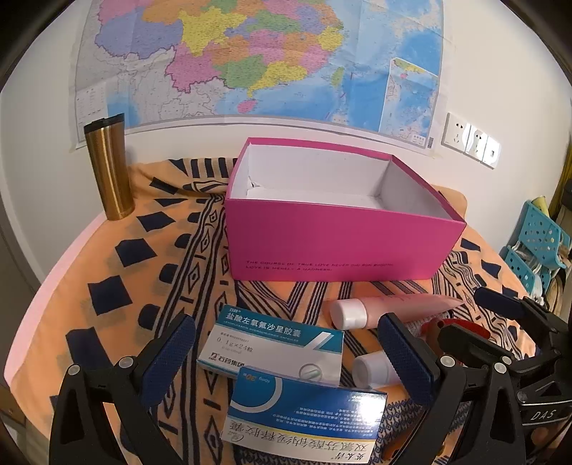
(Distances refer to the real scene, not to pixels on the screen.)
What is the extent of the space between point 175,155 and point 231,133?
0.449 ft

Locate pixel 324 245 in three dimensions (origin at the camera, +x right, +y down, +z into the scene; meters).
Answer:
(0.038, -0.006, 0.222)

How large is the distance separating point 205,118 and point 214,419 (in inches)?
18.73

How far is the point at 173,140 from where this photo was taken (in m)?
0.386

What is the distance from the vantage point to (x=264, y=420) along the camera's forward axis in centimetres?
11.3

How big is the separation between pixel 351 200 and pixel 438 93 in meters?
0.346

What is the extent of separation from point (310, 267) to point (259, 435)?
0.578ft

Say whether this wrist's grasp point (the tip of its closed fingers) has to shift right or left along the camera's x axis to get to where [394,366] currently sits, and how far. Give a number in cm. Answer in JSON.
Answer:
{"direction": "right", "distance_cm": 5.0}

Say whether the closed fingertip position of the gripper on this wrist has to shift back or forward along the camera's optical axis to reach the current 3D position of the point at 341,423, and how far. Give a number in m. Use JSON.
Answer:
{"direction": "back", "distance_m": 0.020}

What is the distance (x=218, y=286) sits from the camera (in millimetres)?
239

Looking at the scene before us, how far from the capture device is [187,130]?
37.5 centimetres

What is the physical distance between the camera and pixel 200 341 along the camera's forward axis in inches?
7.27

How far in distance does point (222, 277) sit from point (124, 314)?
0.414 ft

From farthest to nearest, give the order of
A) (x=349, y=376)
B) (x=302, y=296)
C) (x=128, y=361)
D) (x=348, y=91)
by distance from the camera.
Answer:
(x=348, y=91)
(x=302, y=296)
(x=349, y=376)
(x=128, y=361)

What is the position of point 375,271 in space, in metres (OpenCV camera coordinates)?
(0.110, 0.024, 0.256)

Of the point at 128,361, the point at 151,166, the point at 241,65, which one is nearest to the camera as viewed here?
the point at 128,361

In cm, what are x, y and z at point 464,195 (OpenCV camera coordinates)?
(50.8, -16.3, 46.5)

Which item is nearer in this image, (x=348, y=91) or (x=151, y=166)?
(x=348, y=91)

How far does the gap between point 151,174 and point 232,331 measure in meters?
0.395

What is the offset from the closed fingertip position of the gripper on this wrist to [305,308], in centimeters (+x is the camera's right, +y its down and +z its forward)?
(2.0, 2.6, 9.9)

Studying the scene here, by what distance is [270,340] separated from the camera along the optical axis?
0.178 metres

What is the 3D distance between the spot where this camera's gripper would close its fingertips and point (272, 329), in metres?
0.067

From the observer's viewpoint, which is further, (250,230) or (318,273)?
(318,273)

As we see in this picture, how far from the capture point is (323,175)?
1.346ft

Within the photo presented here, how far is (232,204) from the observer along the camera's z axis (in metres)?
0.185

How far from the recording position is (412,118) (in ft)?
1.177

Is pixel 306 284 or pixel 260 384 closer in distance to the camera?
pixel 260 384
